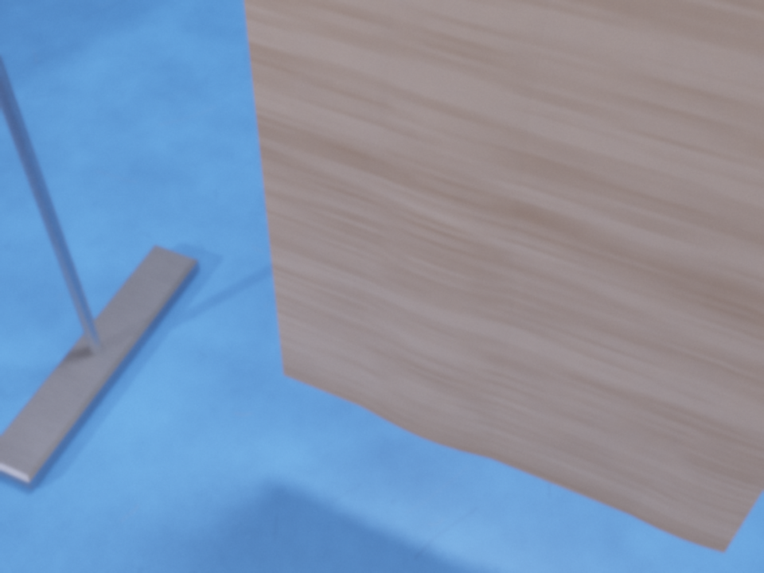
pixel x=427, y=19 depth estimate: 0.273 m
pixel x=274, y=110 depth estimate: 0.326 m
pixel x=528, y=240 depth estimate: 0.317 m
